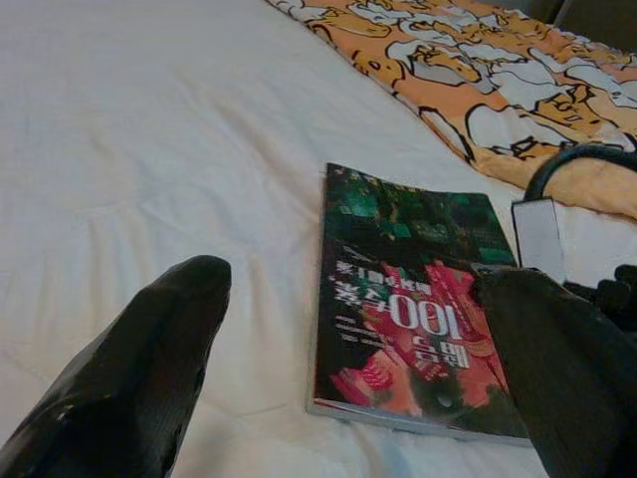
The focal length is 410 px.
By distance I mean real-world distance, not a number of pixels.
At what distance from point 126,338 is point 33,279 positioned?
7.86 inches

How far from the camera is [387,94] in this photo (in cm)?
52.4

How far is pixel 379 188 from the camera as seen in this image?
0.333 m

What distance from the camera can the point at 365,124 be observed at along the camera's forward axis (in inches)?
17.63

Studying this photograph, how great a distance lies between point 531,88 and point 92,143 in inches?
24.17

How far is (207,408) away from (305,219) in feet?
0.508

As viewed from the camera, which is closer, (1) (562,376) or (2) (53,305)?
(1) (562,376)

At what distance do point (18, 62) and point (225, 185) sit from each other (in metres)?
0.280

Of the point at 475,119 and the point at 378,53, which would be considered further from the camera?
the point at 378,53

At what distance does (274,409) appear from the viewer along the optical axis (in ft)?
0.631

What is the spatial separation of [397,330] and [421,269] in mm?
55

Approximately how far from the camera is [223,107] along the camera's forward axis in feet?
1.365

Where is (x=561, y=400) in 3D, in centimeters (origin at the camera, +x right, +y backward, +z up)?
(4.2, -7.0, -2.8)

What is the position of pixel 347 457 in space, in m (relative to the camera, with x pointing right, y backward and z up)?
(0.012, -0.183, -0.097)

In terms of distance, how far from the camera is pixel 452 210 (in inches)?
13.07

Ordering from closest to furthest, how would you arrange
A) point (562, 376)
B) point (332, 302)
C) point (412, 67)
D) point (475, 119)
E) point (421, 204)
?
point (562, 376) → point (332, 302) → point (421, 204) → point (475, 119) → point (412, 67)

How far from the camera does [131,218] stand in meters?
0.270

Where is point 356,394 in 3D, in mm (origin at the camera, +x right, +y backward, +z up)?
(17, -197, -74)

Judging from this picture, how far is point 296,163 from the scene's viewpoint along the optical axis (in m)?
0.360

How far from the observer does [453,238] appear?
304 millimetres

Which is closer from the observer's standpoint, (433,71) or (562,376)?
(562,376)

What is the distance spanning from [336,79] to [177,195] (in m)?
0.321

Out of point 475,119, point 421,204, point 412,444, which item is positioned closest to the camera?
point 412,444
